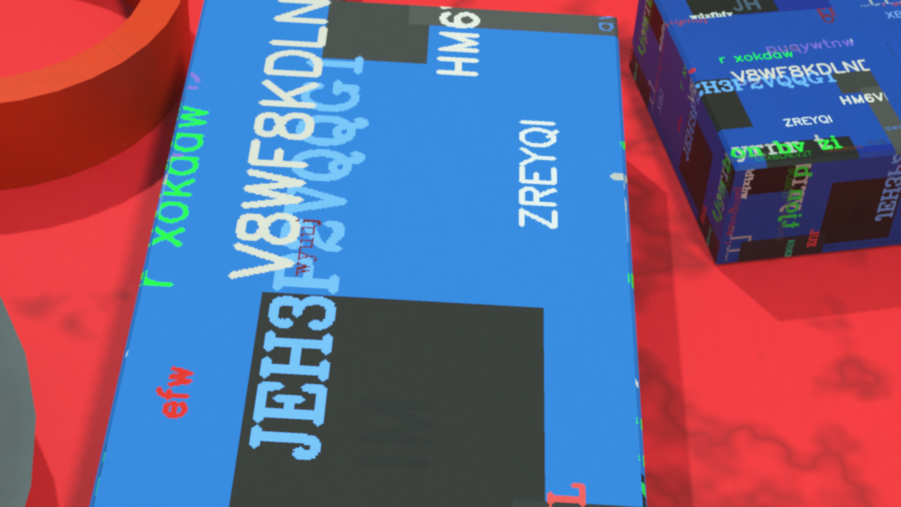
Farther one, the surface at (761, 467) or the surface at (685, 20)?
The surface at (685, 20)

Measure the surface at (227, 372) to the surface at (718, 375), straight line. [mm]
About 107 mm

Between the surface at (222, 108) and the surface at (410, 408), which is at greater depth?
The surface at (222, 108)

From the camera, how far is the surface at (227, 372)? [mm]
About 305 mm

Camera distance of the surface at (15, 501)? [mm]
About 301 mm

